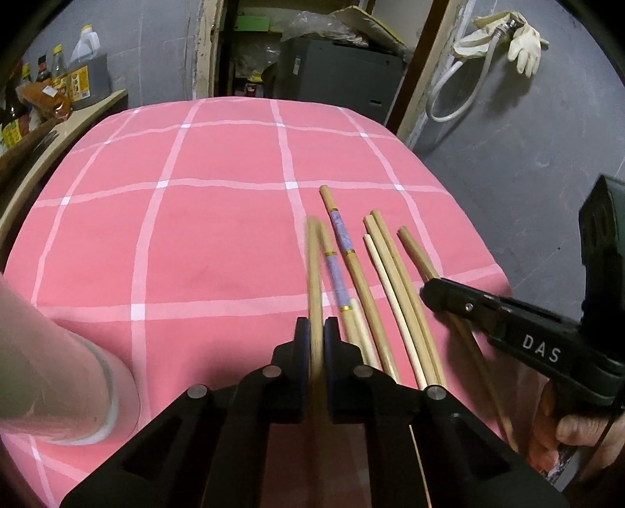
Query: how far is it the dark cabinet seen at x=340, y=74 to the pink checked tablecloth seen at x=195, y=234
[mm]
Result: Estimated: 1067 millimetres.
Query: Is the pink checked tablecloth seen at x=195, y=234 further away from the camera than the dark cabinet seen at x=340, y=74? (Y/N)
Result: N
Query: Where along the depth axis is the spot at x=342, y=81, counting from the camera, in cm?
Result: Close to 83.8 centimetres.
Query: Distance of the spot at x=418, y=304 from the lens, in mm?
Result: It's about 146 millimetres away.
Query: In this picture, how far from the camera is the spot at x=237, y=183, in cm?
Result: I'd estimate 17.6 centimetres.
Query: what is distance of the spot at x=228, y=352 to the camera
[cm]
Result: Its depth is about 11.0 centimetres.
